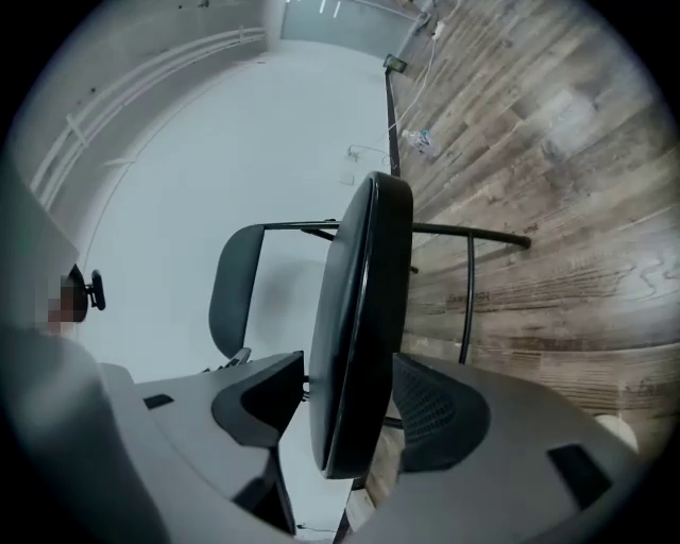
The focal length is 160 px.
Operator: Can you see the backrest? (yes/no)
Robot: yes
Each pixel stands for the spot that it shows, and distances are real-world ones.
Operator: I want to know how far point (281, 168) is from point (321, 147).
Robot: approx. 0.302 metres
